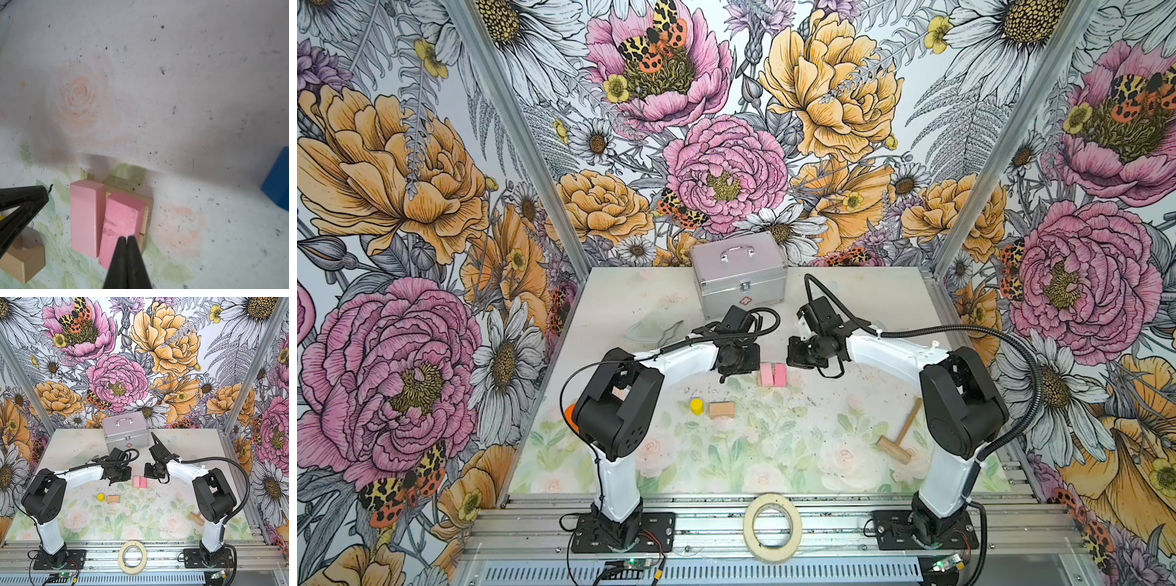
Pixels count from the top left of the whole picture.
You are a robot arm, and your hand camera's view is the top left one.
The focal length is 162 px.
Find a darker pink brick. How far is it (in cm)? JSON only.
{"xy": [119, 223], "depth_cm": 12.7}
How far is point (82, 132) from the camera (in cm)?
17.0
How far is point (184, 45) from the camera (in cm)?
12.1
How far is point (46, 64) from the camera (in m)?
0.18
